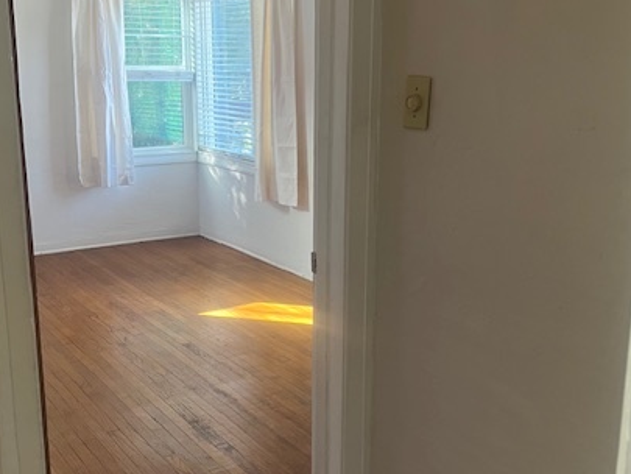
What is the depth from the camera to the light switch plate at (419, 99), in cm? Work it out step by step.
Edges: (419, 75), (415, 130)
True span across the view ~ 12.4 cm
Apparent span = sqrt((419 - 415)**2 + (130 - 75)**2) = 55 px
Focal length ~ 730 px
Distance = focal length * true span / apparent span = 730 * 12.4 / 55 = 164.6 cm
